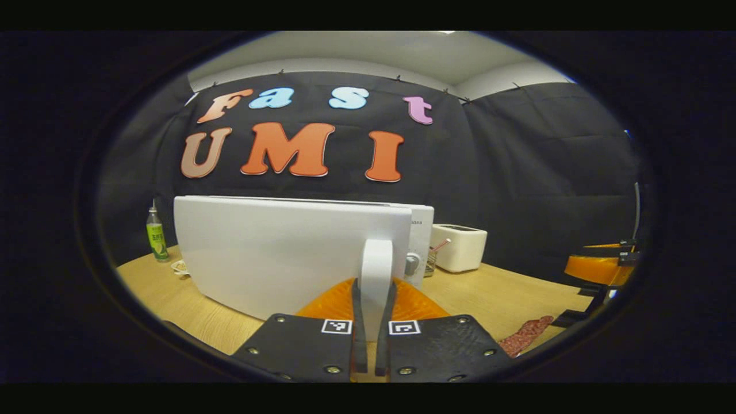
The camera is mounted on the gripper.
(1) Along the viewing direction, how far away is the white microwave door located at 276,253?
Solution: Roughly 13.6 centimeters.
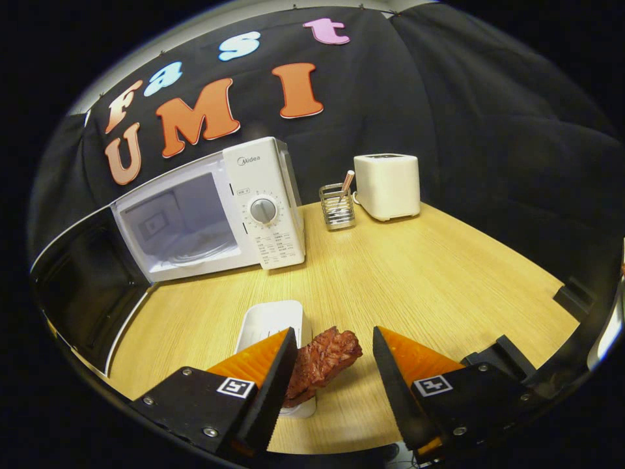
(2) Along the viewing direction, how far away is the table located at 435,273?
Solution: Roughly 25.7 centimeters.
